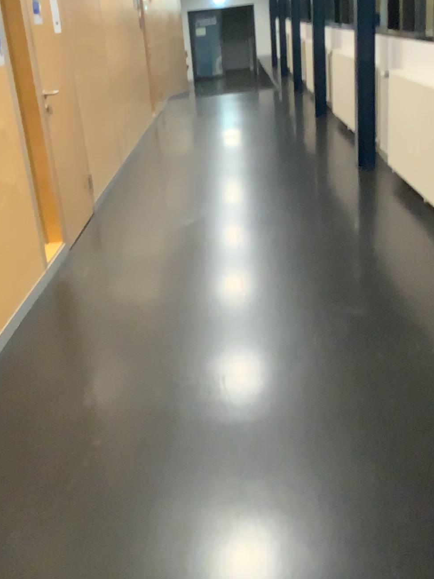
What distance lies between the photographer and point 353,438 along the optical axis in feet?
8.06

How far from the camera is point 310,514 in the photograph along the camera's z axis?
2.11 metres

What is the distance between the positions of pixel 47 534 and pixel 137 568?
332mm

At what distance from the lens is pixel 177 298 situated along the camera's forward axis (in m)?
3.79

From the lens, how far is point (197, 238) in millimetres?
4717

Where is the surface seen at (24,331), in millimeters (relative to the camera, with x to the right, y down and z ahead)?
(-990, 217, 3590)

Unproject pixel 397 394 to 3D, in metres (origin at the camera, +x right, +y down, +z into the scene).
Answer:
(0.68, 0.40, 2.69)

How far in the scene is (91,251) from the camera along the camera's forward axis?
4.68 meters

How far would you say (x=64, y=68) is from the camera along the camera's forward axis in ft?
16.1

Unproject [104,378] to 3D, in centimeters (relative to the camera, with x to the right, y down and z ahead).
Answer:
(-48, 38, 301)

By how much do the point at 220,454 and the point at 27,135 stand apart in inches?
95.9

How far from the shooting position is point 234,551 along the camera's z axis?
6.52ft

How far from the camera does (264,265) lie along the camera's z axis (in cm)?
415

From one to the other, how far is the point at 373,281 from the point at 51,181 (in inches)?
83.6

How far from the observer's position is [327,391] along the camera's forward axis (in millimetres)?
2761

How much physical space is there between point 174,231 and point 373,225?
4.43 ft

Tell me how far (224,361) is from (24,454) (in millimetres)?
948
